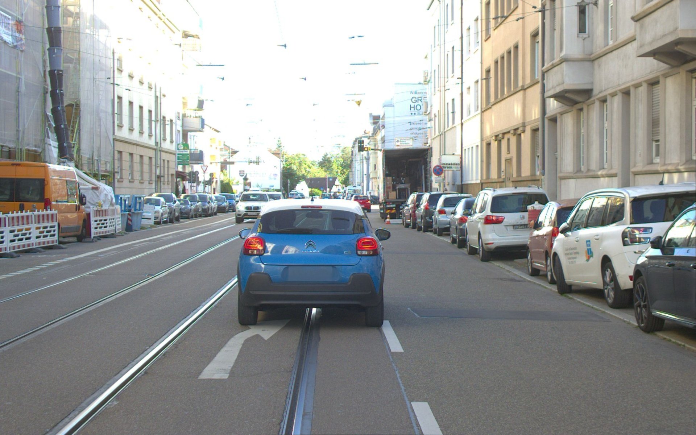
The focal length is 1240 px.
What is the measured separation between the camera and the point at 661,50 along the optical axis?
26.0 m

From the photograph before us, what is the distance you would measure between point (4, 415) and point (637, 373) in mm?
5613

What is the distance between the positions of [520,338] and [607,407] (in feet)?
14.8

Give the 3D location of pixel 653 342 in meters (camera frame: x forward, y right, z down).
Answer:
(13.99, 3.46, 1.44)

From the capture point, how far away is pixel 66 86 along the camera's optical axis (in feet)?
150

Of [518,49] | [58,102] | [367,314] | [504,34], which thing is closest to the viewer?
[367,314]

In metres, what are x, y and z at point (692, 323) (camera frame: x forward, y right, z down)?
(12.83, 3.58, 1.13)

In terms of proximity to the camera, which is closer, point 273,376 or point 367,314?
point 273,376

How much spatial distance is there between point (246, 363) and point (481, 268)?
15.9 metres

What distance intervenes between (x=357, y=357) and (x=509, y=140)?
44948mm

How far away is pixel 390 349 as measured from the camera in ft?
41.0

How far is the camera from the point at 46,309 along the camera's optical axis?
16648mm

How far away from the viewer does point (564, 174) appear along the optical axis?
141ft

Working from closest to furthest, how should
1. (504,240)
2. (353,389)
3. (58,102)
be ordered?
1. (353,389)
2. (504,240)
3. (58,102)

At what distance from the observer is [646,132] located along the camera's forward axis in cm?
3058

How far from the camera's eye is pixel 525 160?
1995 inches

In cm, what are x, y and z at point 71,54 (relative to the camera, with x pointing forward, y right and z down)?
(4585, -1012, -582)

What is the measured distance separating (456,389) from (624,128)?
24149mm

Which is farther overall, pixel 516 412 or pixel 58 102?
pixel 58 102

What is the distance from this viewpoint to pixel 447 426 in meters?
8.35

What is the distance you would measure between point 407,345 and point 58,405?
4628 mm

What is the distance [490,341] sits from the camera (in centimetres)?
1343

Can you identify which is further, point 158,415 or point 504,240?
point 504,240
